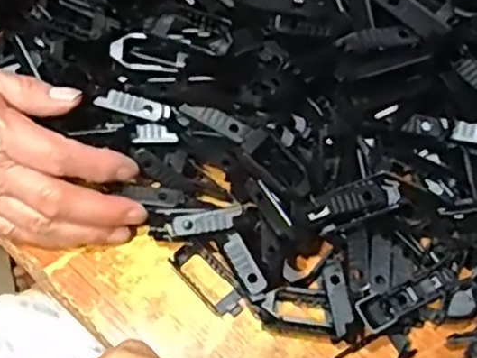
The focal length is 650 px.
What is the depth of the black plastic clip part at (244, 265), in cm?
38.4
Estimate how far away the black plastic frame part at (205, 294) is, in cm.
39.1
